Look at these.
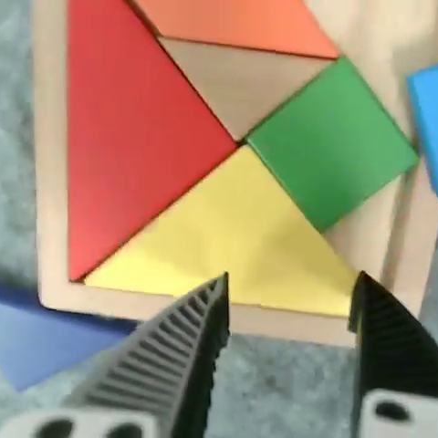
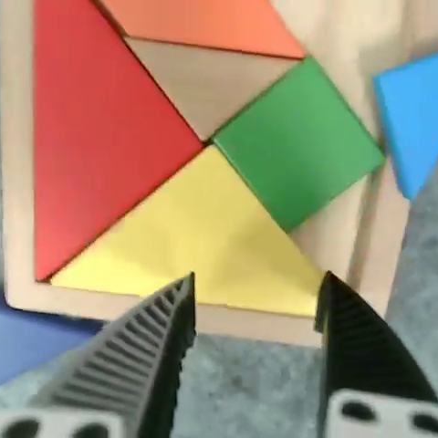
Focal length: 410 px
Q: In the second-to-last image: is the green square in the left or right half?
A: Right.
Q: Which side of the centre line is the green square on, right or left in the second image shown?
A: Right.
